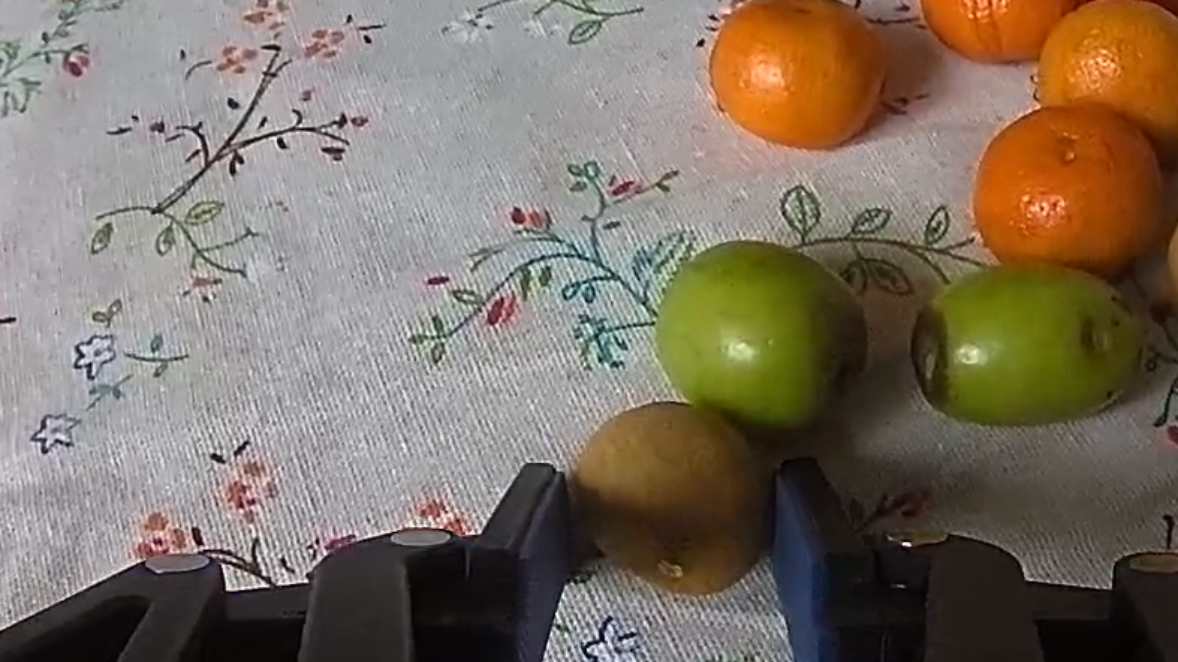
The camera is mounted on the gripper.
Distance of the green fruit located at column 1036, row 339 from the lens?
That's 16.1 centimetres.

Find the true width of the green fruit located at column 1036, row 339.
2.5 centimetres

